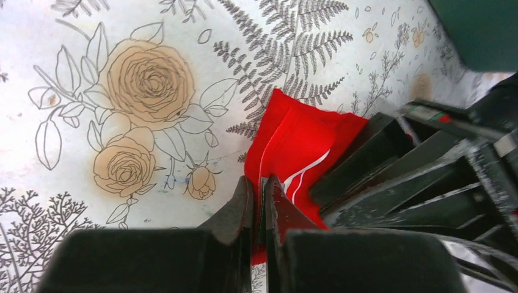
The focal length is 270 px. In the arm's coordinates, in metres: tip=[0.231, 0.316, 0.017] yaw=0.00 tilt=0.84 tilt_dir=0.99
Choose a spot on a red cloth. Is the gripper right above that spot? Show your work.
Red cloth: at (306, 134)
Going straight down, the gripper lands at: (247, 175)
Gap right in the image ≈ 0.023 m
Gap up in the image ≈ 0.026 m
Image right, in the arm's axes = (cos(yaw), sin(yaw)) = (cos(0.00), sin(0.00)) = (1.000, 0.000)
Image up, in the arm's axes = (-sin(yaw), cos(yaw)) = (0.000, 1.000)
Move = gap right · image right + gap up · image up = 0.023 · (1.000, 0.000) + 0.026 · (0.000, 1.000) = (0.023, 0.026) m
New position = tip + move = (0.231, 0.316) + (0.023, 0.026) = (0.254, 0.342) m
Distance to move = √(0.023² + 0.026²) = 0.035 m
Lined up (within 0.02 m)? 0.035 ≥ 0.02, so no
